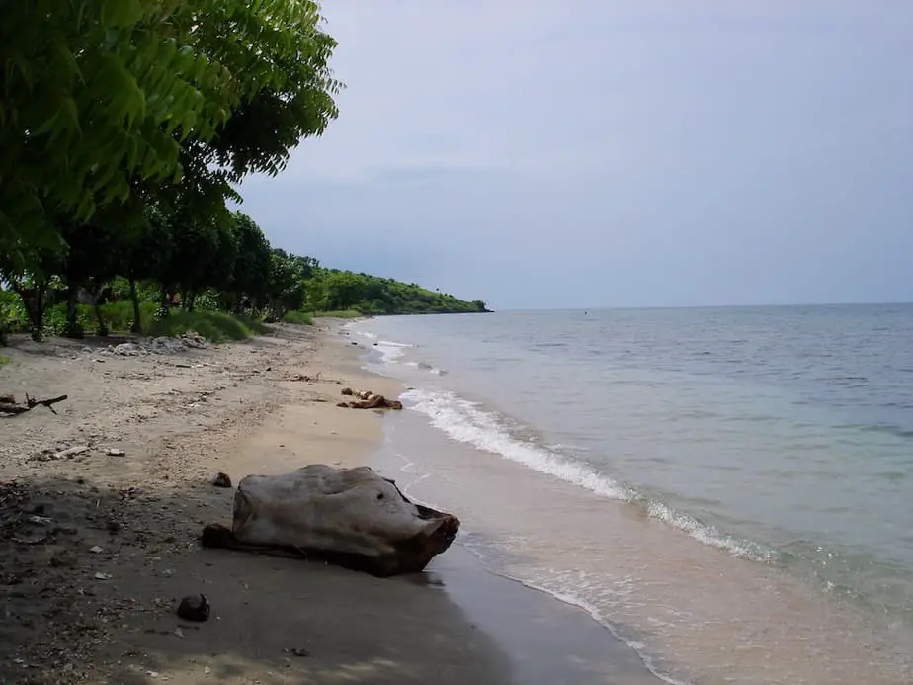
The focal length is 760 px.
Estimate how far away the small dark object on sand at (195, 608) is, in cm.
434.8
